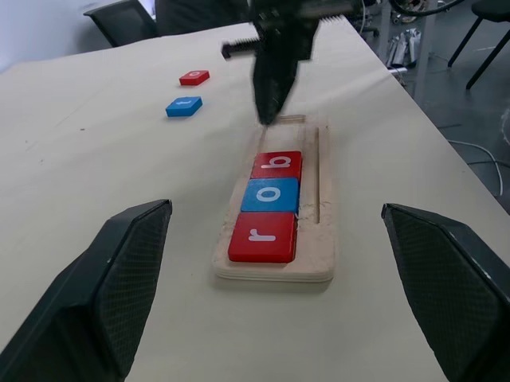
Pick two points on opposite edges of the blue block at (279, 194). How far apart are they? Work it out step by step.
Physical size ≈ 3.1 cm
Endpoints: (245, 194), (298, 195)
Size in the image = sqrt((298 - 245)^2 + (195 - 194)^2) = 53 px
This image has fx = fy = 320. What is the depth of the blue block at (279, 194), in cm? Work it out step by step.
Distance from the camera = focal length * physical size / size in the image = 320 * 3.1 / 53 = 18.7 cm
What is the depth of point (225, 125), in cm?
28.8
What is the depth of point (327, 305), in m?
0.135
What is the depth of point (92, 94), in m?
0.450
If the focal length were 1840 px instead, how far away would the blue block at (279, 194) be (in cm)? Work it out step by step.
Distance from the camera = focal length * physical size / size in the image = 1840 * 3.1 / 53 = 107.6 cm
